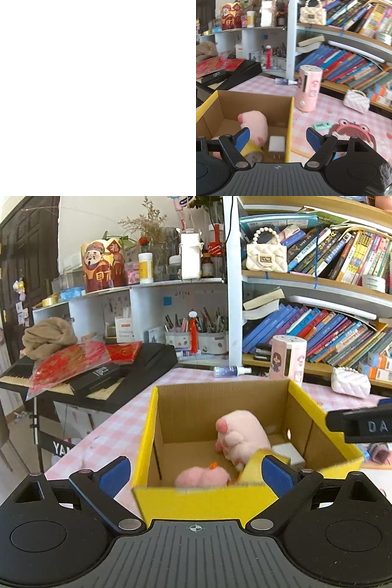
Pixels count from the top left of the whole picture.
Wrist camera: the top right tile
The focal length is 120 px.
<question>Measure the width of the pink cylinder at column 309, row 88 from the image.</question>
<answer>It measures about 0.078 m.</answer>
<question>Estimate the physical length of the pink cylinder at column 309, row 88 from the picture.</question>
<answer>It's 0.175 m long.</answer>
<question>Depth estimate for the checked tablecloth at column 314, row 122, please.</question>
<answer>Estimated at 0.403 m.</answer>
